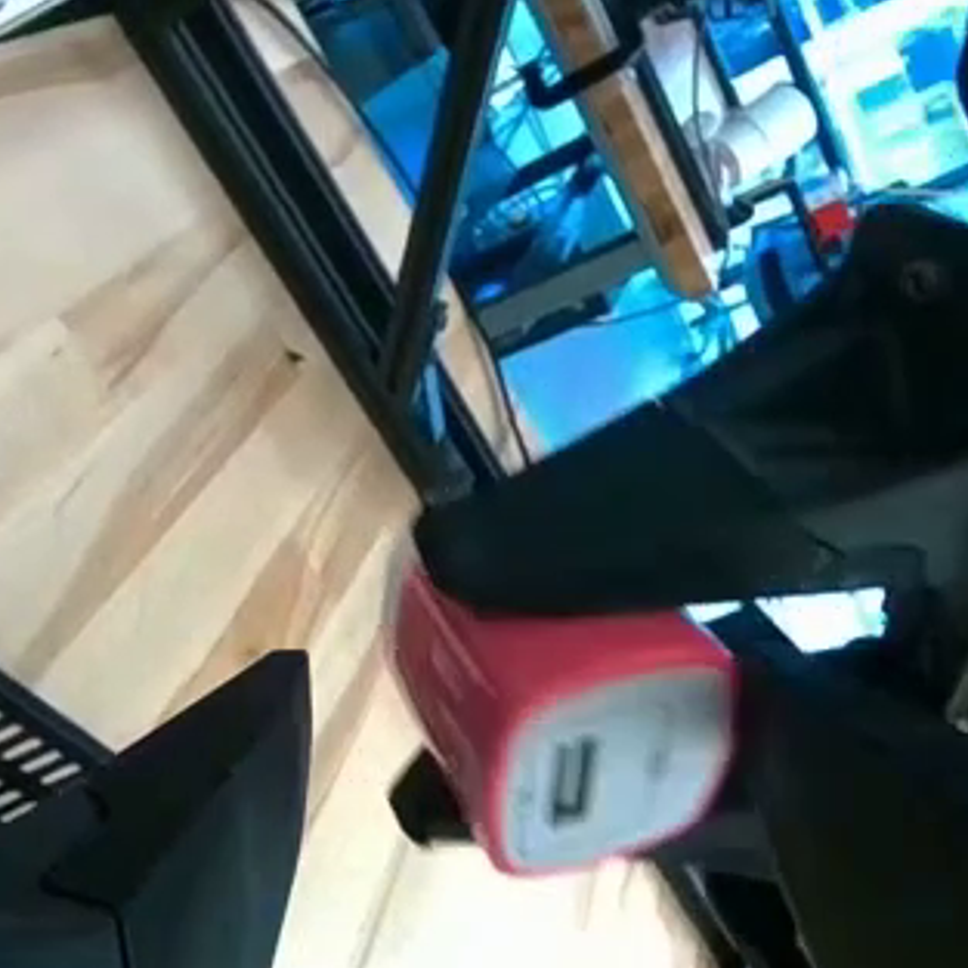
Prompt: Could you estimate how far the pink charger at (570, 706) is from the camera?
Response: 9.7 centimeters, roughly.

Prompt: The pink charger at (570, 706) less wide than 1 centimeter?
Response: no

